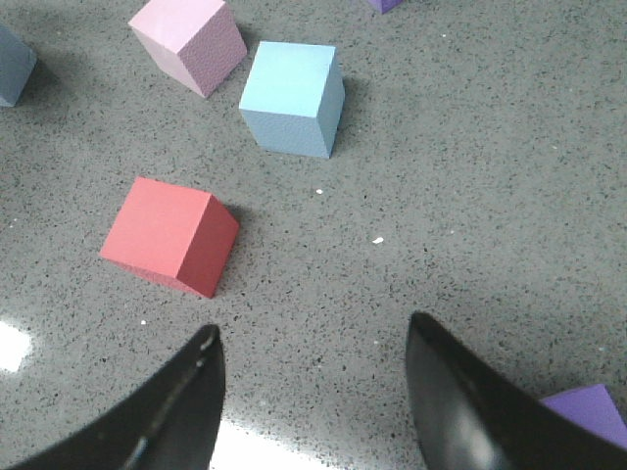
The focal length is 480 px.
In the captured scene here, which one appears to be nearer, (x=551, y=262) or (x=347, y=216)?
(x=551, y=262)

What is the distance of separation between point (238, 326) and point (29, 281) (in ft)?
0.607

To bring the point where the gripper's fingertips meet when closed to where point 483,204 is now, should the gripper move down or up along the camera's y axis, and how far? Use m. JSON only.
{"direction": "up", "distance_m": 0.046}

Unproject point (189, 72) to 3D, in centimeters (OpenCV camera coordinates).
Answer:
(-9.9, -12.4, 39.8)

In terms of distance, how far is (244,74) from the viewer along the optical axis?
1.425 ft

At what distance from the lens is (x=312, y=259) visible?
35.8cm

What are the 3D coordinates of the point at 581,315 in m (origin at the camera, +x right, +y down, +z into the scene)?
(0.173, 0.059, 0.311)

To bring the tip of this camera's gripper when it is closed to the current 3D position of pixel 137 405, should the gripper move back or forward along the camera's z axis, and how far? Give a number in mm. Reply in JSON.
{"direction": "back", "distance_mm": 37}

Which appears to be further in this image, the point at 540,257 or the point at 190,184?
the point at 190,184

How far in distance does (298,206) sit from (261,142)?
0.062 metres

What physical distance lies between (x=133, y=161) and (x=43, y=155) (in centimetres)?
9.2

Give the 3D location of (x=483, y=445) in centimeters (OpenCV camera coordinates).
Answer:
(2.5, 3.2, 7.0)

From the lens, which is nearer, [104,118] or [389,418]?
[389,418]

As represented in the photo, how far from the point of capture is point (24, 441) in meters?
0.348

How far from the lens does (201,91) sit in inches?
16.64

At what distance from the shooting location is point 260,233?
374 millimetres

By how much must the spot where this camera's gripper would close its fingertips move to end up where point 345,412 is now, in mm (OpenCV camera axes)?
(20, 91, 199)

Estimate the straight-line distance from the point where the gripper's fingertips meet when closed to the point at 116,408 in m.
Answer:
0.052

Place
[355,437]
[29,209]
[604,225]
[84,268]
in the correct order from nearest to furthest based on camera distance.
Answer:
[355,437] → [604,225] → [84,268] → [29,209]

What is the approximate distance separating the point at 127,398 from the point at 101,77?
17.91 inches

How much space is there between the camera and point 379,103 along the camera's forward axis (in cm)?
39.8

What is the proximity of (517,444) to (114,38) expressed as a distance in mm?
519

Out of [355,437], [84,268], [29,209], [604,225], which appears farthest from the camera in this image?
[29,209]

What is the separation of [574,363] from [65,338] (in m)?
0.358

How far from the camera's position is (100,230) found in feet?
1.321

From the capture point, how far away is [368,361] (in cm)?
32.4

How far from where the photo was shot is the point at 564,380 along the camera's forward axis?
29.9cm
